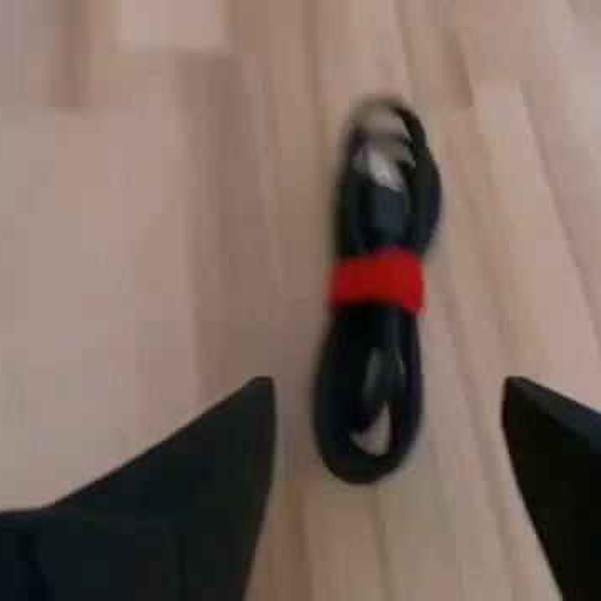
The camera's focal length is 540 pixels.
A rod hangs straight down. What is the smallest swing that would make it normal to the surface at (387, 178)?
25 deg

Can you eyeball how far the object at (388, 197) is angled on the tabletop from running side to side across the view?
80 deg

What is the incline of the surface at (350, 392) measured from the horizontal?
10 deg

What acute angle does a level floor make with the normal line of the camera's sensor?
72 deg

